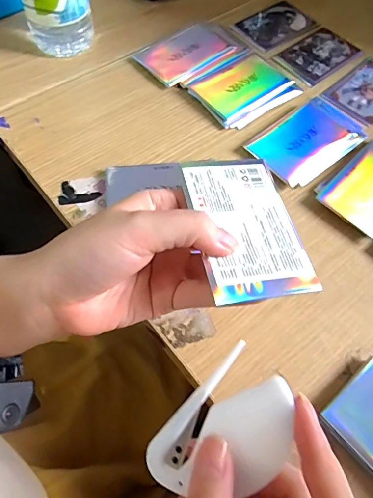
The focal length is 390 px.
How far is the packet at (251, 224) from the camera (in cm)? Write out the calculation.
Endpoints: (232, 160), (269, 298)
Physical size ≈ 8.0 cm
Apparent size = √((269 - 232)² + (298 - 160)²) = 143 px
Distance = focal length · physical size / apparent size = 390 · 8.0 / 143 = 21.8 cm
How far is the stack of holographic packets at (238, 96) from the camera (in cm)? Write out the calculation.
Endpoints: (188, 86), (302, 91)
Physical size ≈ 11.5 cm
Apparent size = √((302 - 188)² + (91 - 86)²) = 114 px
Distance = focal length · physical size / apparent size = 390 · 11.5 / 114 = 39.3 cm
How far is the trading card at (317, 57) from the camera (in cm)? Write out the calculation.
Endpoints: (273, 59), (361, 51)
Physical size ≈ 9.7 cm
Apparent size = √((361 - 273)² + (59 - 51)²) = 88 px
Distance = focal length · physical size / apparent size = 390 · 9.7 / 88 = 43.0 cm
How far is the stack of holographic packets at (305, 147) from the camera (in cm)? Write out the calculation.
Endpoints: (270, 170), (345, 113)
Physical size ≈ 8.8 cm
Apparent size = √((345 - 270)² + (170 - 113)²) = 94 px
Distance = focal length · physical size / apparent size = 390 · 8.8 / 94 = 36.5 cm
